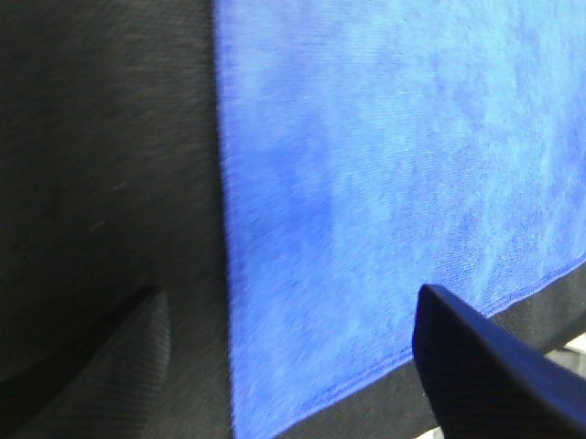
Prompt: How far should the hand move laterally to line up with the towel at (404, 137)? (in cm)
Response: 4.7 centimeters to the right

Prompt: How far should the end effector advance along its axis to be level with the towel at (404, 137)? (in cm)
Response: 7.9 centimeters

